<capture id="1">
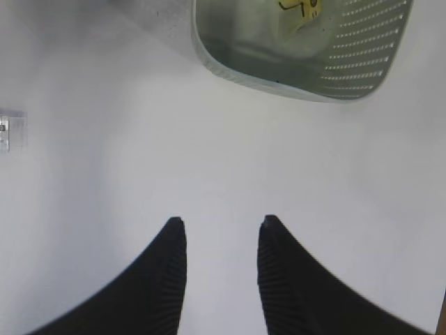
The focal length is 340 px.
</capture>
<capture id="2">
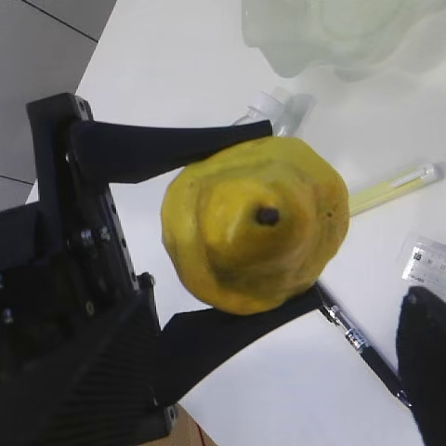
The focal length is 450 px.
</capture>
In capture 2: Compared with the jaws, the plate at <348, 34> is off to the right.
